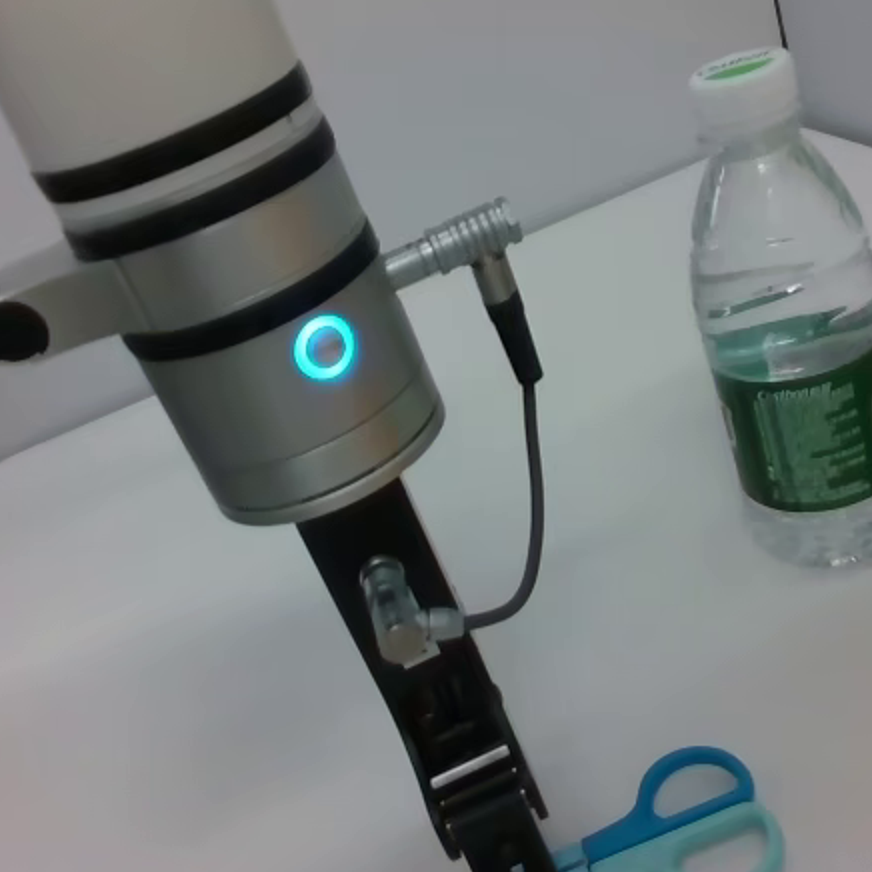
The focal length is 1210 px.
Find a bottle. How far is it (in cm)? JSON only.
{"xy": [789, 305], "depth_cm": 38.6}
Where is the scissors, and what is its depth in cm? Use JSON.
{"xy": [637, 855], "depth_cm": 34.7}
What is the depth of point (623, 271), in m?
0.72
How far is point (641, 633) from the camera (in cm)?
43.9
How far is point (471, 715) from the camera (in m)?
0.30
